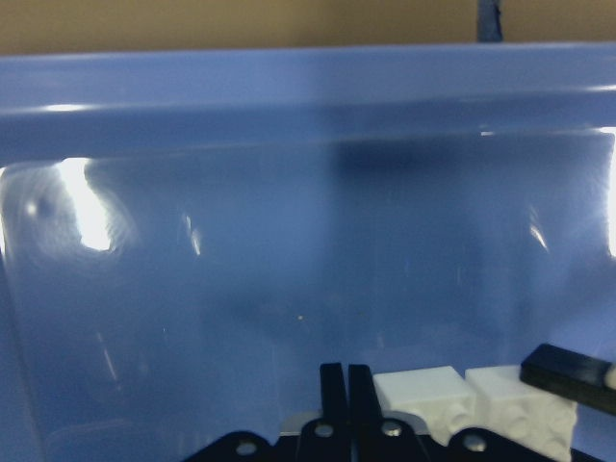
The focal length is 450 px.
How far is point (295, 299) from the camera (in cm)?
15.9
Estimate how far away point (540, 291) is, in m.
0.18
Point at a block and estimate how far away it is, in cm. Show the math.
Location: (523, 413)
Edge pixels: (467, 382), (572, 429)
Span in the image = √((572 − 467)² + (429 − 382)²) = 115 px
Physical span ≈ 3.8 cm
Depth = focal length × physical span ÷ span in the image = 450 × 3.8 ÷ 115 = 14.9 cm
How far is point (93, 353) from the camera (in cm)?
15.0
